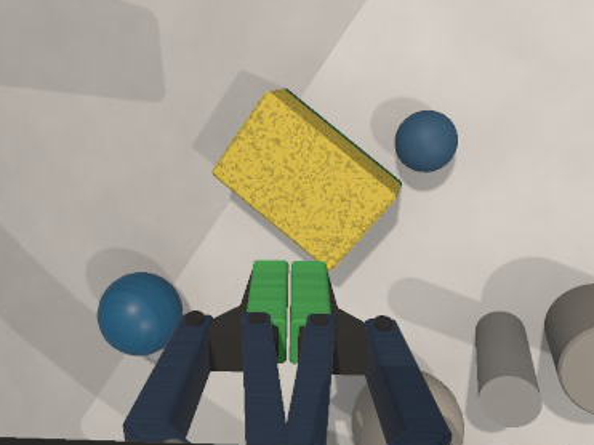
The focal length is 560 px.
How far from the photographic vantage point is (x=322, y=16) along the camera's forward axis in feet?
1.06

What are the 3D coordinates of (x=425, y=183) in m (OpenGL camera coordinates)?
(0.074, 0.023, -0.331)

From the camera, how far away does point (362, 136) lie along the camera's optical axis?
0.33 m

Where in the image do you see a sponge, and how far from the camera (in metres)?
(306,176), 0.311 metres

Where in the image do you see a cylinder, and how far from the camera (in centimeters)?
(506, 372), 27.4 centimeters

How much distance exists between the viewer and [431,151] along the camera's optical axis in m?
0.29

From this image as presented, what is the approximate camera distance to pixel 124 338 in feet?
1.15

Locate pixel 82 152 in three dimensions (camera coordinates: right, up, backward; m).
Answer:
(-0.150, 0.048, -0.388)

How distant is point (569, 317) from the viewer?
0.982 ft

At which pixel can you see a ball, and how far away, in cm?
(426, 141), 29.3 cm

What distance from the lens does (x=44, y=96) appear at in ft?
1.26

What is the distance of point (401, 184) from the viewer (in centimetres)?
33.0

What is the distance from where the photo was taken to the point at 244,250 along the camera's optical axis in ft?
1.23
